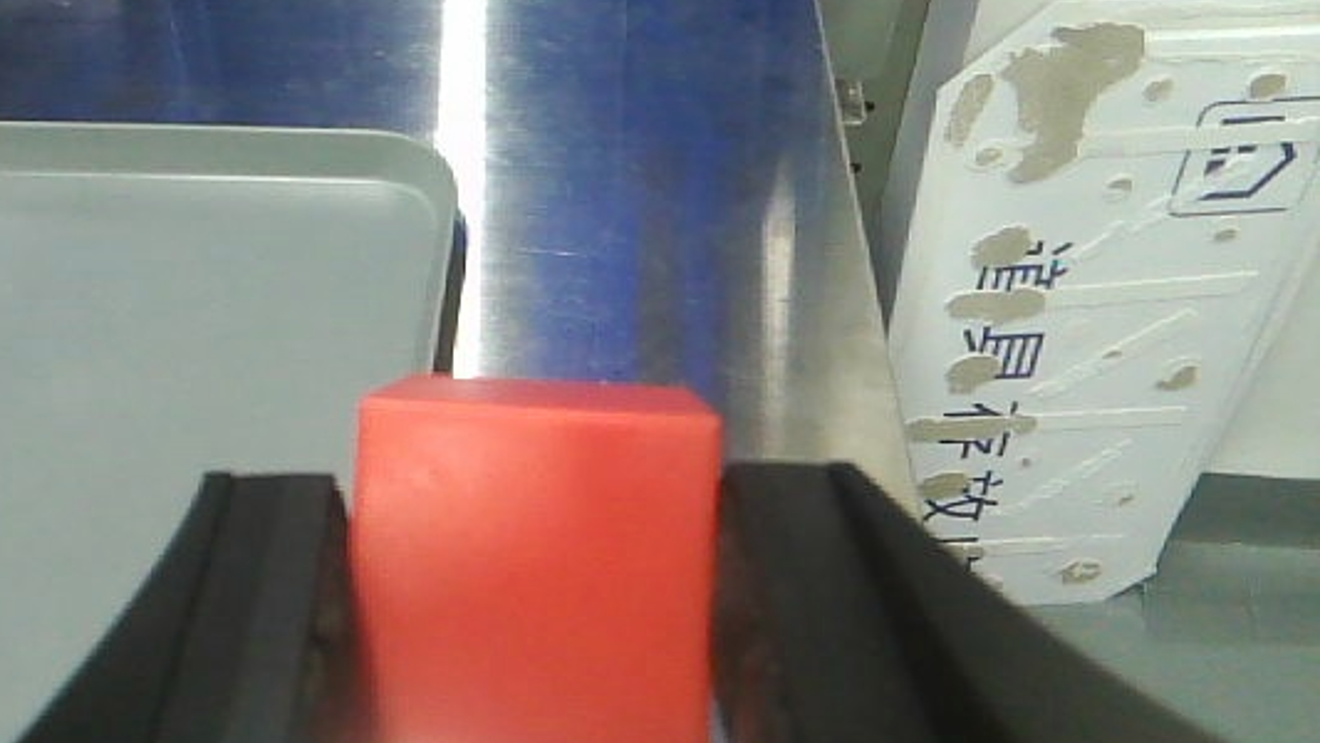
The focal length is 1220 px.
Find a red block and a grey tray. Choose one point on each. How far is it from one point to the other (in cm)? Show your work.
Red block: pixel (531, 513), depth: about 10.5 cm
Grey tray: pixel (13, 328), depth: about 39.0 cm
Gap in the image plane: about 16.3 cm
Depth gap = 39.0 - 10.5 = 28.5 cm
Distance = sqrt(gap in the image plane^2 + depth gap^2) = sqrt(16.3^2 + 28.5^2) = 32.8 cm
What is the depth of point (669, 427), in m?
0.105
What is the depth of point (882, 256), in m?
0.937
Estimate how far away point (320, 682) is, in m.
0.092
